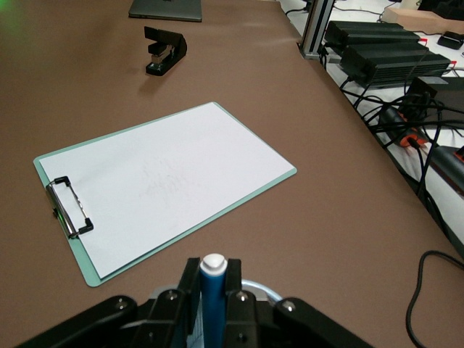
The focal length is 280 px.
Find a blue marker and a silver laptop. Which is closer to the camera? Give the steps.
Blue marker: at (213, 266), depth ≈ 14.1 cm
Silver laptop: at (175, 12), depth ≈ 84.2 cm
Compare the depths: 14.1 < 84.2
Closer to the camera: blue marker
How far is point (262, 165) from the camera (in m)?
0.427
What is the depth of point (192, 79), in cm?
59.2
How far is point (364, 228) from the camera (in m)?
0.368
